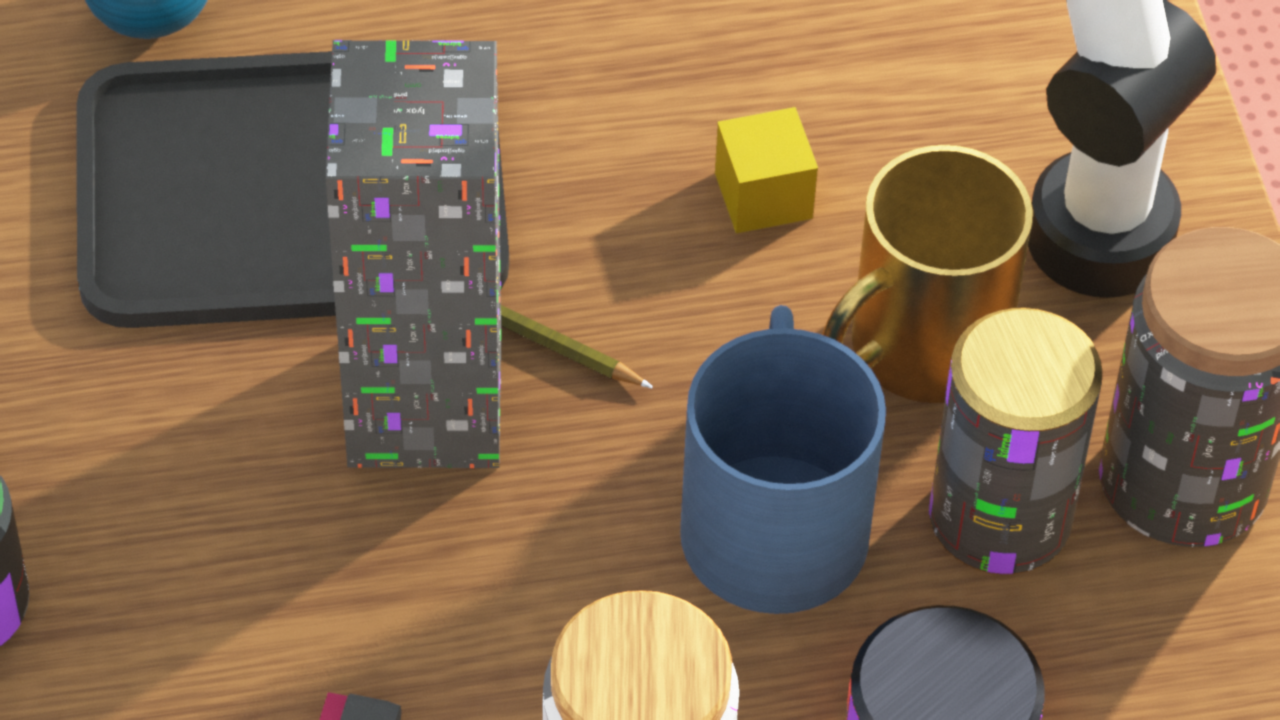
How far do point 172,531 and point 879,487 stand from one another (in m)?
0.327

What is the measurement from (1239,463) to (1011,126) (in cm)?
27.4

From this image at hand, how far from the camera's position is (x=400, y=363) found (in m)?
1.645

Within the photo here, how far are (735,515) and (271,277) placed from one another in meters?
0.290

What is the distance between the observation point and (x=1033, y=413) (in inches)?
62.52

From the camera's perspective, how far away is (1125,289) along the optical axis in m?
1.772

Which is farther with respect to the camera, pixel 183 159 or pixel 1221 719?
pixel 183 159

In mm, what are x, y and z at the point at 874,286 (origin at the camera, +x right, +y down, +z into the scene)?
(106, -33, 1673)

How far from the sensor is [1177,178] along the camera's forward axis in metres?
1.825

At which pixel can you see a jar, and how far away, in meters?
(1198, 391), 1.595 meters

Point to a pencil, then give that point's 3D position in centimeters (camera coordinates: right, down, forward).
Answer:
(569, 347), at (-3.3, -0.6, 174.4)

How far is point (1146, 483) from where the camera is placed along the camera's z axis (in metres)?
1.663

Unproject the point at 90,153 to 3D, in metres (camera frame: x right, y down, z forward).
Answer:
(-0.269, -0.101, 1.805)

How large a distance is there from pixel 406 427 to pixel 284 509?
0.069 meters

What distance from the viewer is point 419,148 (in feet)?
5.083

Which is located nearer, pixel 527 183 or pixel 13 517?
pixel 13 517

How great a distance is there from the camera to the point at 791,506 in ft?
5.248

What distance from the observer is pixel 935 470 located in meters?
1.671

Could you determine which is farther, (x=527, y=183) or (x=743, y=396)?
(x=527, y=183)
